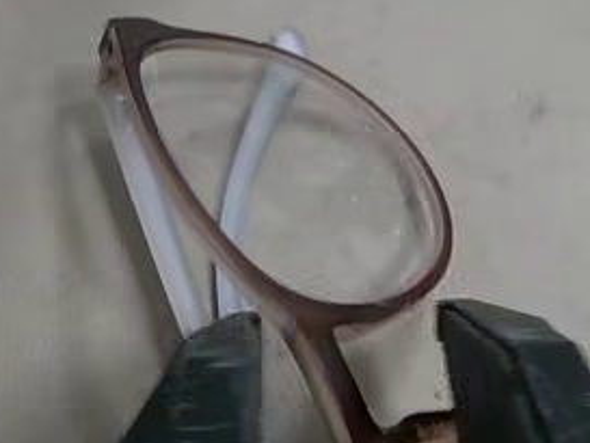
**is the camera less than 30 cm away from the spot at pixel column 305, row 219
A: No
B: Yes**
B

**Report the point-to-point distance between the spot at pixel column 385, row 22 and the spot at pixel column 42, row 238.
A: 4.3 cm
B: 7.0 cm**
B

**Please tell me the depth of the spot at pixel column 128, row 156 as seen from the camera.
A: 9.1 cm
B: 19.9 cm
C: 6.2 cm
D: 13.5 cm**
D

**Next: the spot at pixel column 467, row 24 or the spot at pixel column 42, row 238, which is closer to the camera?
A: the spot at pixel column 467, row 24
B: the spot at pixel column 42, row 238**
B

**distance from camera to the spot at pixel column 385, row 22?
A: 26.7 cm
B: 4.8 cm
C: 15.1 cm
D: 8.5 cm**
C

